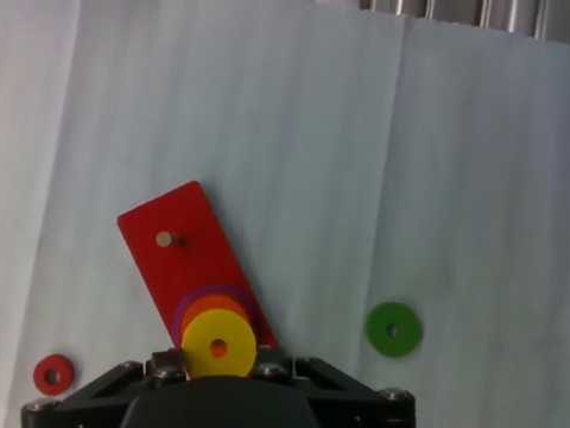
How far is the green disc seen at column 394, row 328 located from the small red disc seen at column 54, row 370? About 22.1 cm.
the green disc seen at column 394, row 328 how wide About 3.6 cm.
